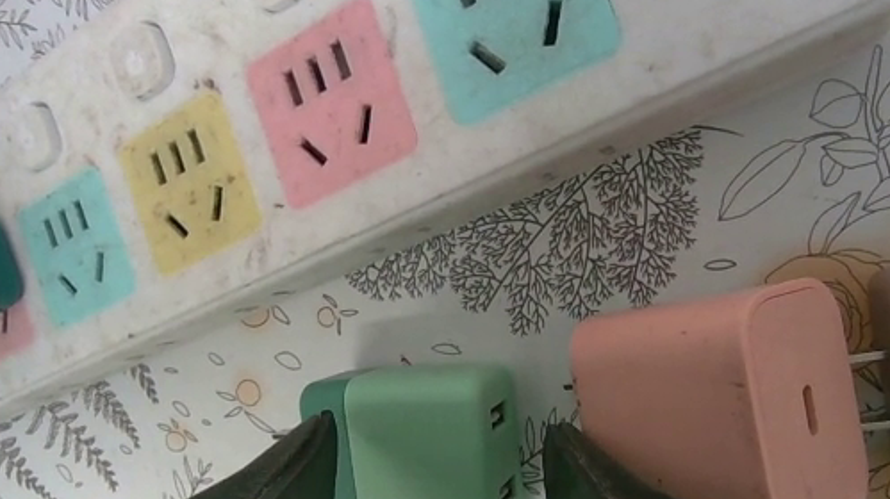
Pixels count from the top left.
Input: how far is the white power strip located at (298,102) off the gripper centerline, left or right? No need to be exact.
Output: Estimate: 3 centimeters to the left.
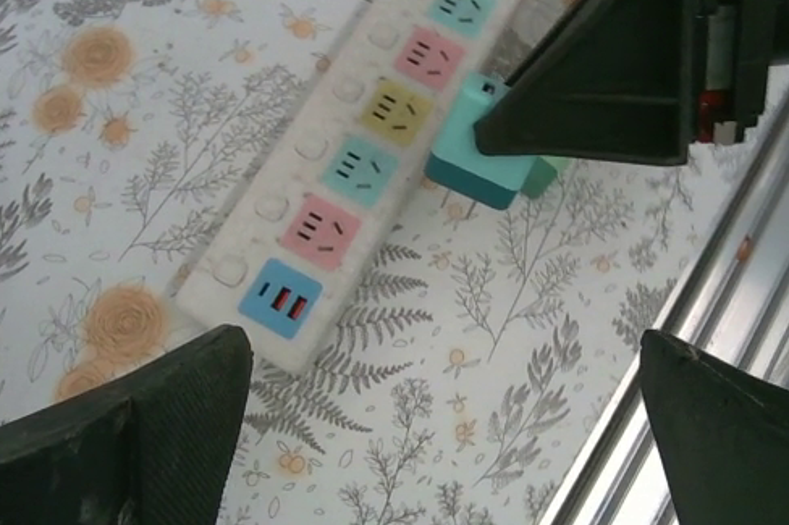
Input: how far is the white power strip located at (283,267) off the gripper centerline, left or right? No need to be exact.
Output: Estimate: 9 centimeters to the left.
